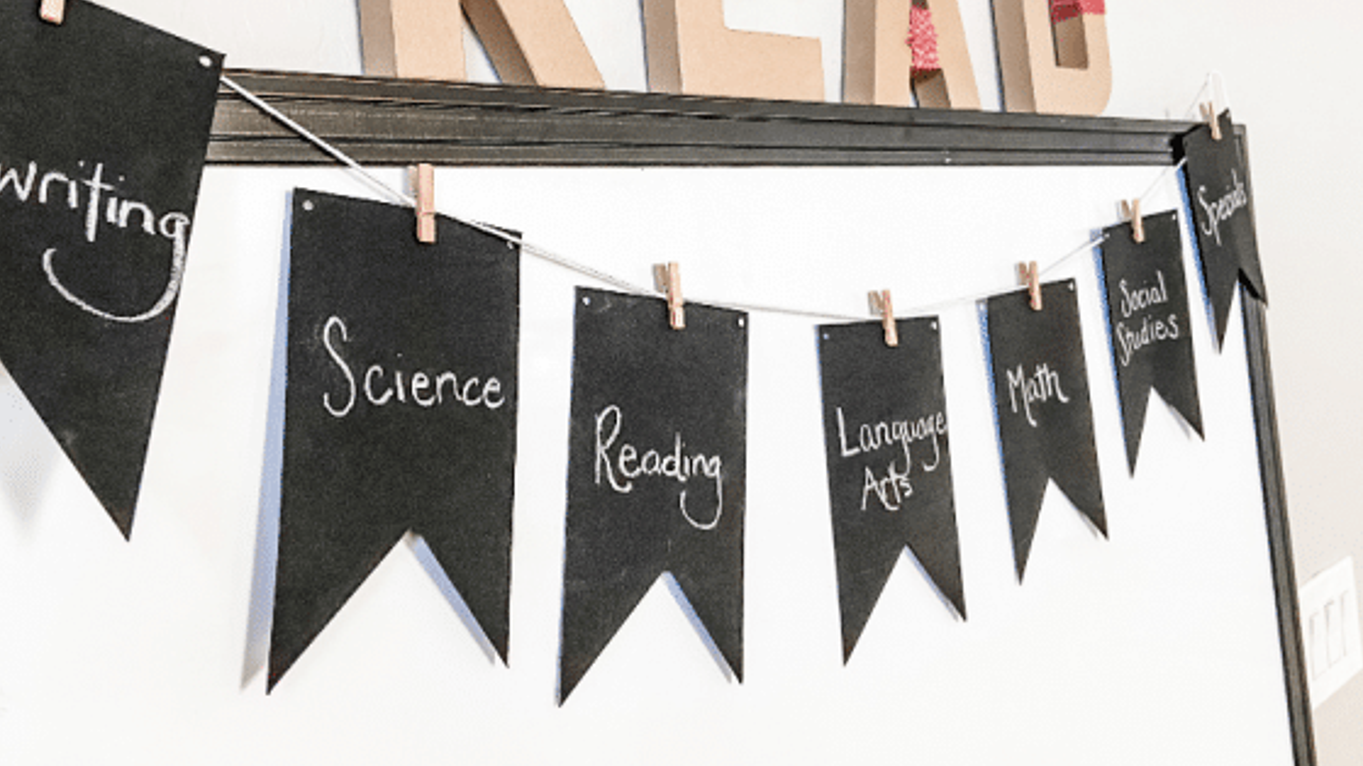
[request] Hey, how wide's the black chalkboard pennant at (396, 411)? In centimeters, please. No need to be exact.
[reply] 9 centimeters.
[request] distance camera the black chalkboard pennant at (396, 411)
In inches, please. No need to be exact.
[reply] 31 inches.
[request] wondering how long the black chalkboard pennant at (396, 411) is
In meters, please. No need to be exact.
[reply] 0.19 meters.
